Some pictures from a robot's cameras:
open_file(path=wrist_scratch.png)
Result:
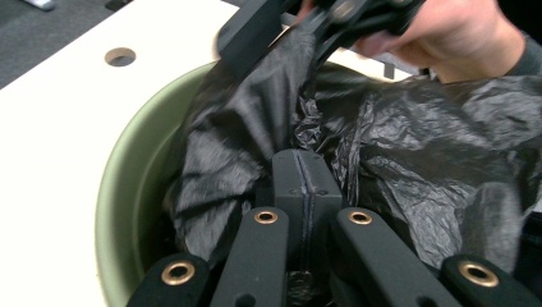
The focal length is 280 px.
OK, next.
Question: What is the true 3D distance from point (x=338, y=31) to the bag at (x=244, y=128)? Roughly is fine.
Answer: 3 inches.

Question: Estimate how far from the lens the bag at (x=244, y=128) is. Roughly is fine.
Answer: 5 inches.

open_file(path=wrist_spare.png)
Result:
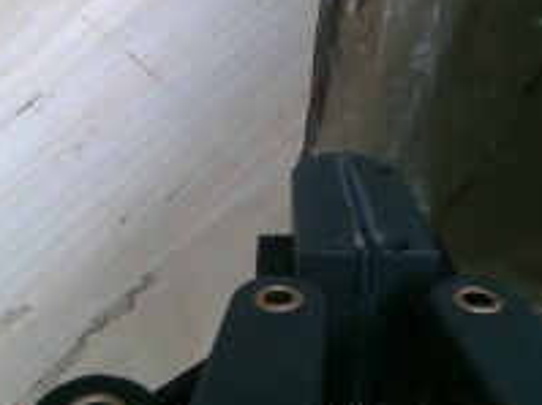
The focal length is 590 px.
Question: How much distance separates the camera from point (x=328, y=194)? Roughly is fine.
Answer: 4 inches.

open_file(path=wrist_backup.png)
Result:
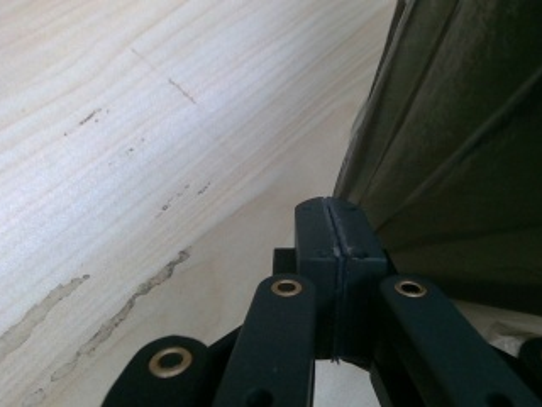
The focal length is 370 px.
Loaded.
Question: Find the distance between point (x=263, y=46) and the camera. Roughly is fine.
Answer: 8 inches.

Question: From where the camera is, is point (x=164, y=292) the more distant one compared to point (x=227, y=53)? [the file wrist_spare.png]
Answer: Nope.

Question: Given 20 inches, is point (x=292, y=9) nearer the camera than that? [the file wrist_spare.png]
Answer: Yep.

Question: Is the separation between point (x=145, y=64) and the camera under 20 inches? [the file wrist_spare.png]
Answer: Yep.

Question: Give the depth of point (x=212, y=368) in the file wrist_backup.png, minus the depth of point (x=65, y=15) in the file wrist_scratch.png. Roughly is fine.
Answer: -55 inches.

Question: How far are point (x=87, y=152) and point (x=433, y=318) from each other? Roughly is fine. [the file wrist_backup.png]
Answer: 7 inches.

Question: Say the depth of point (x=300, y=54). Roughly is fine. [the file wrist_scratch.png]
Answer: 5 inches.

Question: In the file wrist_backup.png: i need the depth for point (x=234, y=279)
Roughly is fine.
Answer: 7 inches.

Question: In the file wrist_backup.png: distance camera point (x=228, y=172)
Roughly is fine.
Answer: 7 inches.

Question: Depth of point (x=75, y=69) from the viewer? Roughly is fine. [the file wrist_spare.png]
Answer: 9 inches.

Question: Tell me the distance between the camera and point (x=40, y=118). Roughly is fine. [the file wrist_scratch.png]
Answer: 15 inches.

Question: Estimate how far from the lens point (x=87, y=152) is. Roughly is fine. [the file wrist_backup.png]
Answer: 7 inches.

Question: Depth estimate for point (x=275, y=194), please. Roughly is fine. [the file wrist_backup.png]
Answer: 7 inches.

